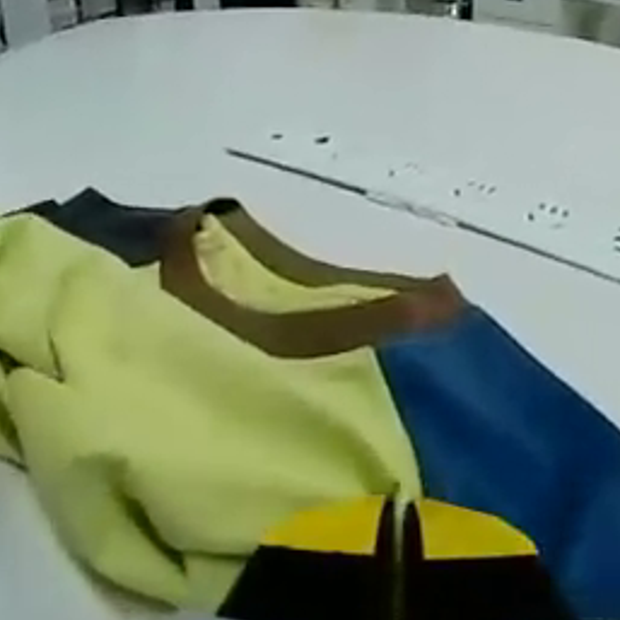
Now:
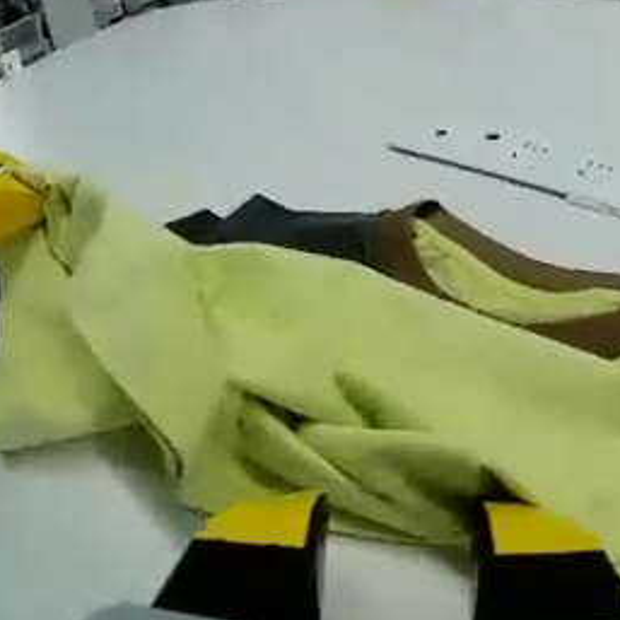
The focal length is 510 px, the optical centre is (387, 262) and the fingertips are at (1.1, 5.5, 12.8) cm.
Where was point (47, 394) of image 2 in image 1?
out of view
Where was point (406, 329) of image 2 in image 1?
[115, 313]
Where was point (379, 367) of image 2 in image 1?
[79, 343]
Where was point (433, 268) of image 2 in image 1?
[205, 259]
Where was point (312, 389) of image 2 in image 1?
[33, 353]
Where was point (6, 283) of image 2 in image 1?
out of view
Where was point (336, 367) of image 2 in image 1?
[48, 337]
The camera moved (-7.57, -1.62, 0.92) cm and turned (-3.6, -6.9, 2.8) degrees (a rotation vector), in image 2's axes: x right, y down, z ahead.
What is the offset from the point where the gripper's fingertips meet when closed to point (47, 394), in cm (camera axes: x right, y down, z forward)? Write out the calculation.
In image 1: out of view, so can't triangulate
Depth by eye: about 16.4 cm
Right of the camera: about -13.5 cm
Down from the camera: about 5.2 cm
Offset = (right, down, depth) - fingertips = (-13.5, 5.2, 16.4) - (1.1, 5.5, 12.8) = (-14.6, -0.3, 3.6) cm
Between the fingers? no
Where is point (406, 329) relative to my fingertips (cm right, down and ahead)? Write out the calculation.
In image 1: (115, 313)
Lens distortion: too large to triangulate
Depth by eye: about 14.7 cm
Right of the camera = (x - centre x) * depth / focal length = (406 - 387) * 14.7 / 510 = 0.5 cm
Down from the camera = (y - centre y) * depth / focal length = (329 - 262) * 14.7 / 510 = 1.9 cm
Offset = (right, down, depth) - fingertips = (0.5, 1.9, 14.7) - (1.1, 5.5, 12.8) = (-0.6, -3.6, 1.9) cm
Between the fingers? no
